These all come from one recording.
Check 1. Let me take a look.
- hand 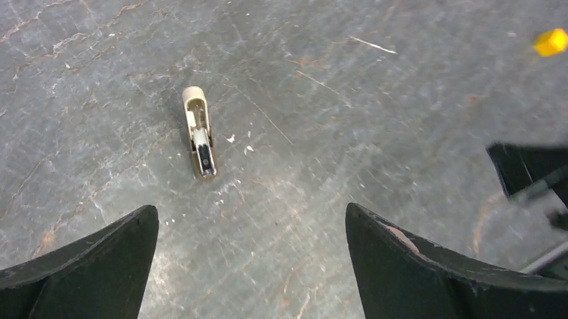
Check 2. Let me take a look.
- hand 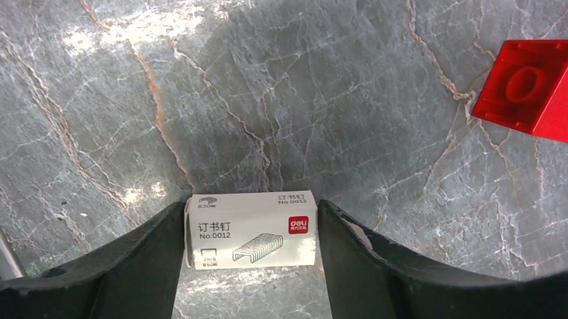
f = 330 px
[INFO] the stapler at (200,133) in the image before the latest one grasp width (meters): 0.03
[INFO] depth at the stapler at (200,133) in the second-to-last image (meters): 0.36
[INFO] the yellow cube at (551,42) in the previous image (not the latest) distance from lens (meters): 0.47
